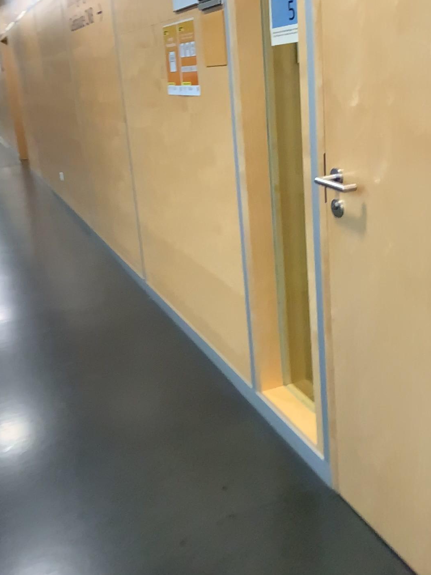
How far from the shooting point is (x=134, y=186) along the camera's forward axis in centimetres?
378

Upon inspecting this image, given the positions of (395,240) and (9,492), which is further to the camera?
(9,492)

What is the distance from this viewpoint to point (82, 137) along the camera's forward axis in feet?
15.9

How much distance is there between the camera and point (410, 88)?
139 centimetres

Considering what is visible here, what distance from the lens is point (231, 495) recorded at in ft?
7.12

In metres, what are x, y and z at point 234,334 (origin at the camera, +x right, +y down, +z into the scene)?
(0.08, 0.20, 2.75)

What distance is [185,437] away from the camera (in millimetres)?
2511

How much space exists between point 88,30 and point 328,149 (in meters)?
3.06

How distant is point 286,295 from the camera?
99.0 inches

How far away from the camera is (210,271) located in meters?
2.87

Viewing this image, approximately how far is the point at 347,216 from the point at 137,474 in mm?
1197

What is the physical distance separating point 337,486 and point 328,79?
1260 millimetres

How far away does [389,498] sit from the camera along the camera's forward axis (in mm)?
1839

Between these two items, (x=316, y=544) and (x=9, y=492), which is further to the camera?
(x=9, y=492)

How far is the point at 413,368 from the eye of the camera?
1604 mm

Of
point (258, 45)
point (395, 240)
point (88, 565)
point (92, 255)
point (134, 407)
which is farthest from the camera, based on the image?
point (92, 255)

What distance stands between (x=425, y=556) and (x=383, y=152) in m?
1.04

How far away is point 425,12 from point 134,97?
7.77 ft

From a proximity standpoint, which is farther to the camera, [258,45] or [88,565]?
[258,45]

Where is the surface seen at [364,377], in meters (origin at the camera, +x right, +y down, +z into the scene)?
(0.42, 0.25, 1.84)

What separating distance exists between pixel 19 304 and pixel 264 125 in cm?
231

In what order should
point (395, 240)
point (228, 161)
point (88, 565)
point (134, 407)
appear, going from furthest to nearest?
point (134, 407) > point (228, 161) > point (88, 565) > point (395, 240)

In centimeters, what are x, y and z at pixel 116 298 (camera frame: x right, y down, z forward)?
(-62, 7, 402)
